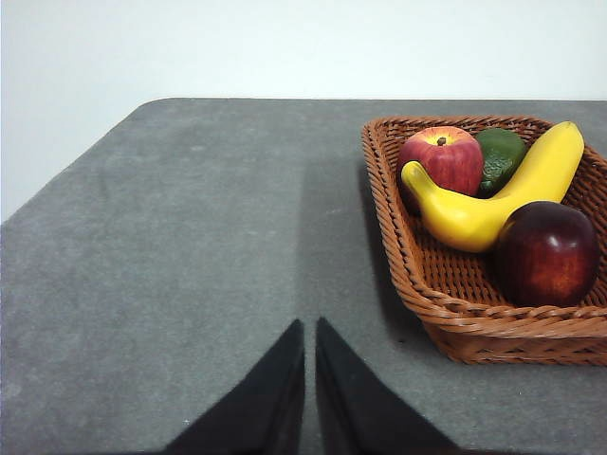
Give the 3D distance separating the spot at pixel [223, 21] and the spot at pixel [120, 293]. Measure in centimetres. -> 48.0
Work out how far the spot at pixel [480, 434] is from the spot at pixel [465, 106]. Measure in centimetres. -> 55.6
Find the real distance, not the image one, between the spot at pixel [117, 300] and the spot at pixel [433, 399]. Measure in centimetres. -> 21.7
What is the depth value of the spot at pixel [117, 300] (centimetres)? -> 30.3
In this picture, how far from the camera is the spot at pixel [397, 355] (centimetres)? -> 26.2
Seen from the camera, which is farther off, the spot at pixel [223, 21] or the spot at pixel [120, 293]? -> spot at pixel [223, 21]
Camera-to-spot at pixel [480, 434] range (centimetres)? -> 22.1
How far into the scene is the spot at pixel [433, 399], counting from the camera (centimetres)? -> 23.7
